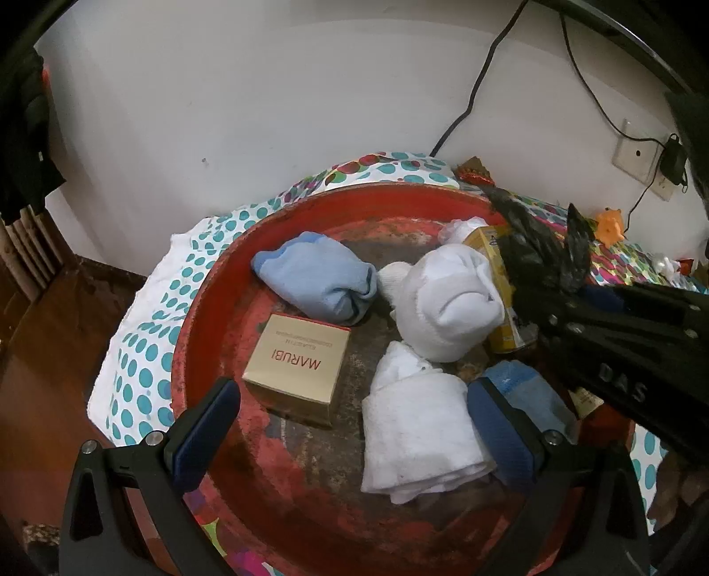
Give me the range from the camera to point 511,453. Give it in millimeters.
65 mm
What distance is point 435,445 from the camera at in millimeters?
92 mm
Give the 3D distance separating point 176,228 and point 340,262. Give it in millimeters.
710 mm
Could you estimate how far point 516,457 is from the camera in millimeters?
62 mm
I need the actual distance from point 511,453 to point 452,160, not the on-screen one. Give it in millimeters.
396 mm
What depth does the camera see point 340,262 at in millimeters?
170 mm
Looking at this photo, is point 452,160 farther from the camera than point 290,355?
yes
